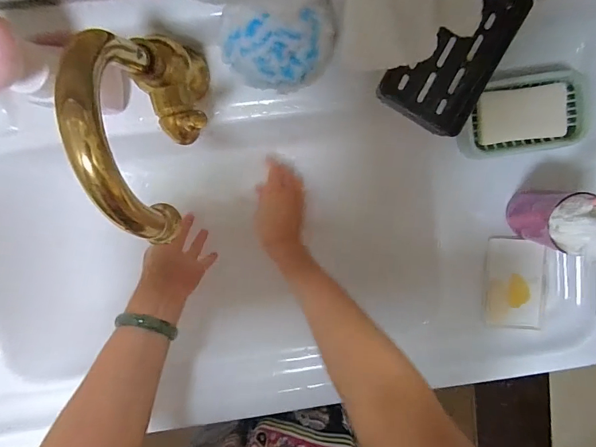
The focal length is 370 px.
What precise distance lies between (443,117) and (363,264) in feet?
0.896

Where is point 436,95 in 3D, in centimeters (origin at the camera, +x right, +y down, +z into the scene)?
(12.1, -11.1, 31.3)

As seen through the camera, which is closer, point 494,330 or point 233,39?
point 233,39

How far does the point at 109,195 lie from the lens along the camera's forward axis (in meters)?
0.260

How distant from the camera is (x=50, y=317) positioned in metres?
0.543

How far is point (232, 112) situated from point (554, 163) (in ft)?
1.395

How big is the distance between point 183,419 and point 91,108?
389 mm

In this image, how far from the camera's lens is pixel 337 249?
0.562m

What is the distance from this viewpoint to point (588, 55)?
0.404 metres

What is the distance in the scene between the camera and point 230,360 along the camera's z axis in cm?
51.9

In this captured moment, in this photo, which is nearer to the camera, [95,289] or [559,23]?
[559,23]

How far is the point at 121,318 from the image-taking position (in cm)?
43.0

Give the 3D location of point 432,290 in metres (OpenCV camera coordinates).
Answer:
(0.179, 0.088, 0.475)

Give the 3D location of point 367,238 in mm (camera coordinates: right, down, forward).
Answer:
(103, 21, 537)

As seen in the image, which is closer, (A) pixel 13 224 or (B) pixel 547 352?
(B) pixel 547 352

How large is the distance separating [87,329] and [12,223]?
0.174m

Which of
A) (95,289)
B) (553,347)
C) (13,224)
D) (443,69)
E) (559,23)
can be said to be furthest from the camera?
(95,289)

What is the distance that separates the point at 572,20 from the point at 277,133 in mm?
386

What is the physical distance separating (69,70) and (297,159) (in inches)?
14.31

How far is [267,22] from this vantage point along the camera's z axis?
1.037ft

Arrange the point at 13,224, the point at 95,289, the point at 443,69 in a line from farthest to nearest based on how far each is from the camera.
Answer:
the point at 95,289, the point at 13,224, the point at 443,69

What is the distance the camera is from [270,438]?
60.3cm

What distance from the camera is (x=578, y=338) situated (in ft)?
1.469
